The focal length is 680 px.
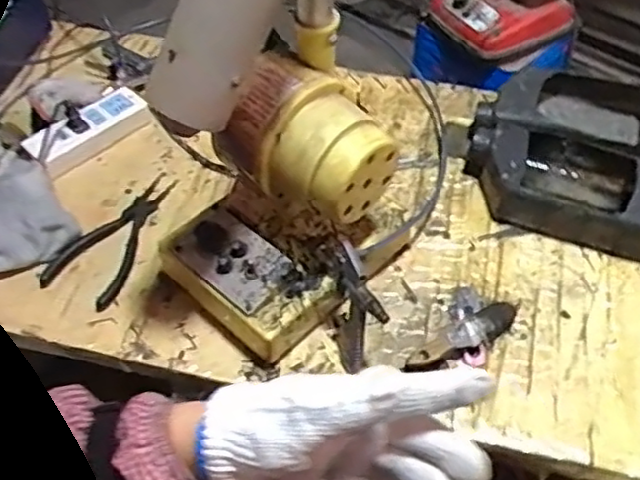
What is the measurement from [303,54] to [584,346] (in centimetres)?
39.5

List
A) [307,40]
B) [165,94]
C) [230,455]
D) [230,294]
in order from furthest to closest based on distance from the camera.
[230,294], [307,40], [165,94], [230,455]

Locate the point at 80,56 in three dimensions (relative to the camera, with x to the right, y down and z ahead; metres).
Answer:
(-0.334, -0.255, 0.954)

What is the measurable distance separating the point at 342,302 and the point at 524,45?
2.335ft

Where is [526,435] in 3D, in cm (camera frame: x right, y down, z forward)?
(18.8, 17.7, 62.2)

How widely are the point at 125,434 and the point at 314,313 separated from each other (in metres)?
0.30

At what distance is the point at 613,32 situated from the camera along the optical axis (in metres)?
1.64

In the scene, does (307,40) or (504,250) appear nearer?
(307,40)

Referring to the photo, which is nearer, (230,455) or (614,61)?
(230,455)

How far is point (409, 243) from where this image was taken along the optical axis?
29.99 inches

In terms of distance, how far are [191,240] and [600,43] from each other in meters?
1.34

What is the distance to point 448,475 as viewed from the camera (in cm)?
39.8

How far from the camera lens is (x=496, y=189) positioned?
0.75 metres

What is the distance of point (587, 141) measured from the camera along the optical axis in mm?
795

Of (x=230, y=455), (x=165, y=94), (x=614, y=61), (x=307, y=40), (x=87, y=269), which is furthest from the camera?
(x=614, y=61)

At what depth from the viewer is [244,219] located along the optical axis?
688 mm

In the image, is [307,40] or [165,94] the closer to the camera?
[165,94]

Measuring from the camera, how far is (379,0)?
5.890 ft

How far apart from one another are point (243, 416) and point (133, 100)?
2.027 feet

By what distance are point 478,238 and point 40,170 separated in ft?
1.66

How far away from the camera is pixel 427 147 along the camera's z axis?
855 mm

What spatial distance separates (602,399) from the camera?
2.134ft

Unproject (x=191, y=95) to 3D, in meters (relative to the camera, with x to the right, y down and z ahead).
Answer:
(-0.091, -0.102, 0.483)
